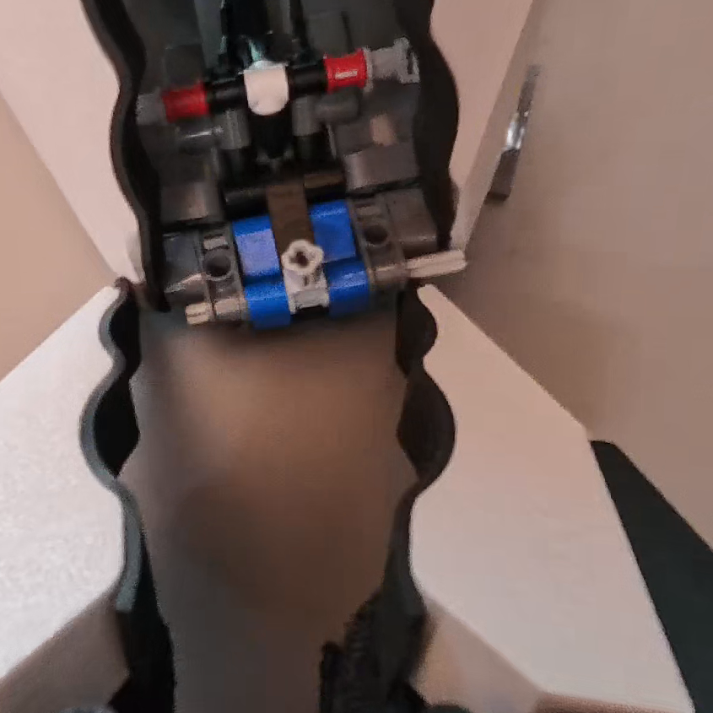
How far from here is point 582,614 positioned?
7.2 centimetres

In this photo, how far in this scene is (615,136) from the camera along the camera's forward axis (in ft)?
0.546

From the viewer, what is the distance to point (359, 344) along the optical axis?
15.4cm

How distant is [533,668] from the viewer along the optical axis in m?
0.066

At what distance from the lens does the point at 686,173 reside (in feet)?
0.548

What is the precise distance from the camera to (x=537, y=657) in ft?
0.221

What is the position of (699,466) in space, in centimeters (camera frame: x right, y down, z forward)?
(7.2, 2.4, 15.9)

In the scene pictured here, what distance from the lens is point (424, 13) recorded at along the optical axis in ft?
0.339

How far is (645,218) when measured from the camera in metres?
0.165

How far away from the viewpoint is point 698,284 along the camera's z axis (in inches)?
6.47

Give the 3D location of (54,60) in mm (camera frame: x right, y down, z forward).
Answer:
(-45, -44, 95)

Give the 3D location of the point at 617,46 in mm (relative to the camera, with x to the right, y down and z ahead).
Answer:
(59, -73, 169)
